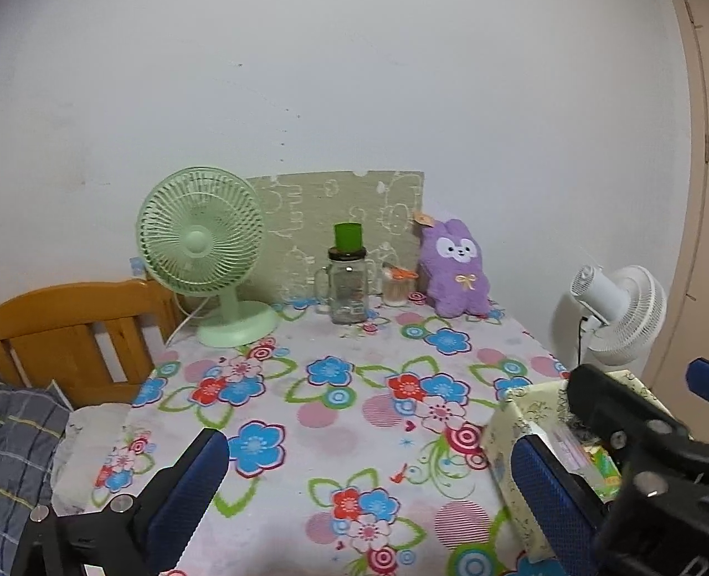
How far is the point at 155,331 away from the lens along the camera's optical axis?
739mm

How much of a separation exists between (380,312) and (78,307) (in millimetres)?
752

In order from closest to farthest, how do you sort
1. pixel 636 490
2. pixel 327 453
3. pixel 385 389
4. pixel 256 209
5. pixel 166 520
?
1. pixel 636 490
2. pixel 166 520
3. pixel 327 453
4. pixel 385 389
5. pixel 256 209

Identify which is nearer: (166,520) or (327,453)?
(166,520)

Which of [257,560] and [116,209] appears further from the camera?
[116,209]

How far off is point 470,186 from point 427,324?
0.343 metres

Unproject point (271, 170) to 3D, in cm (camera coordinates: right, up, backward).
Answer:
(-17.2, 24.7, -67.0)

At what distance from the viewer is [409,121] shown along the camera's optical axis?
2.189 feet

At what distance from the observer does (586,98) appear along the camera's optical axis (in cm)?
66.3

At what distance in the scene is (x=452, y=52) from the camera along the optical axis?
611 millimetres

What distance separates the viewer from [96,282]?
0.661m

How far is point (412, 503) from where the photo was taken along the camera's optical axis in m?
0.286

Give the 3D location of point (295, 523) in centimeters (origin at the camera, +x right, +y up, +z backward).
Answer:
(-6.0, -22.4, -26.8)

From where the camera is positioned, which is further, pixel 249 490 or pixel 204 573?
pixel 249 490

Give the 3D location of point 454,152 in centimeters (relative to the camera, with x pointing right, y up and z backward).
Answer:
(21.8, 31.0, -70.3)

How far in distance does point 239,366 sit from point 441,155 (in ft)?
1.944

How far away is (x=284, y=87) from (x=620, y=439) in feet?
2.436

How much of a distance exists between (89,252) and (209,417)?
0.575 metres

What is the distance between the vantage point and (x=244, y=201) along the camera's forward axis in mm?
486

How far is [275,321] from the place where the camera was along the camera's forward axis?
2.183ft

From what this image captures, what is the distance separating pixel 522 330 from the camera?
0.615 meters

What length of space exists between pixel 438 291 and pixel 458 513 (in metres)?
0.466

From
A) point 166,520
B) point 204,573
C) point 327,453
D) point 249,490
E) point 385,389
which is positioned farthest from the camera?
point 385,389
